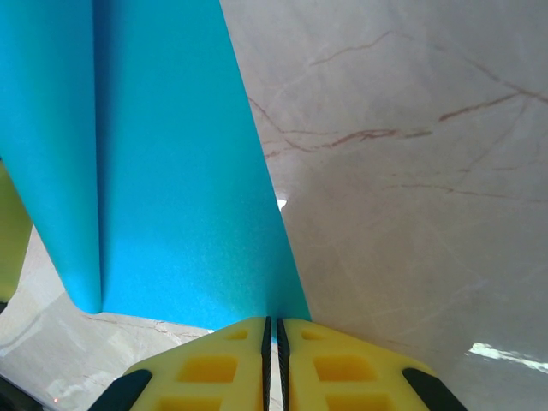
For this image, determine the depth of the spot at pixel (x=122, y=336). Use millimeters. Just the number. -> 150
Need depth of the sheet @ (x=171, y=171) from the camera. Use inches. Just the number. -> 3.3
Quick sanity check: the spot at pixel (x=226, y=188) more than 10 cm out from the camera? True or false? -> false
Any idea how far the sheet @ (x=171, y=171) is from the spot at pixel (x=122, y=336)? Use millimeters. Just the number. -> 104
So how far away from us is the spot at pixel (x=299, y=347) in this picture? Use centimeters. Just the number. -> 7.2
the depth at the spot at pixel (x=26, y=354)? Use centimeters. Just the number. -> 25.7
